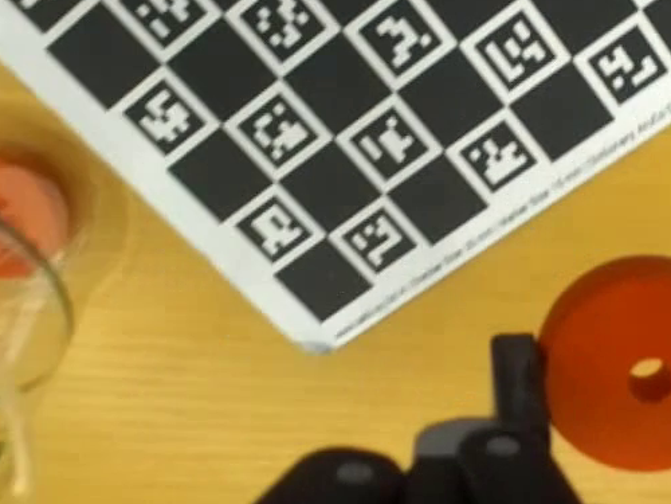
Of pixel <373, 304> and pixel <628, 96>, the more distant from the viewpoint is pixel <373, 304>.
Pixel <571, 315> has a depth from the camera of 157 mm.
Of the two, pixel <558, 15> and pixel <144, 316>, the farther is pixel <144, 316>.
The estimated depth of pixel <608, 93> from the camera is 242 mm.
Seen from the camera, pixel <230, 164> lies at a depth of 262 mm.
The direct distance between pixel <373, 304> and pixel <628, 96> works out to 91 mm.
